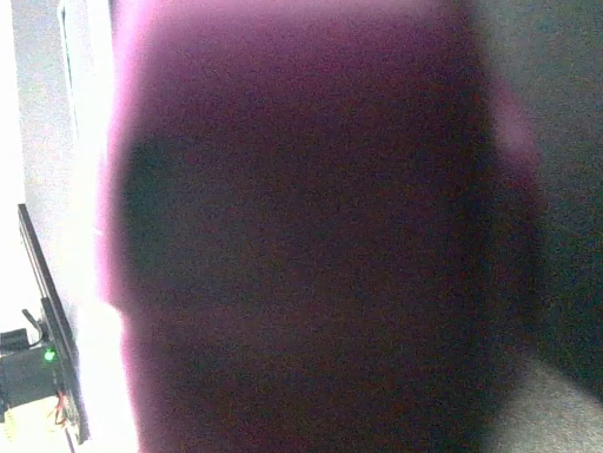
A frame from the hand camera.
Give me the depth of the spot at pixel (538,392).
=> 8.5 cm.
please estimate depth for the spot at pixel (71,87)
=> 31.0 cm.
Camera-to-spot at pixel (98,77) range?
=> 25.5 cm.
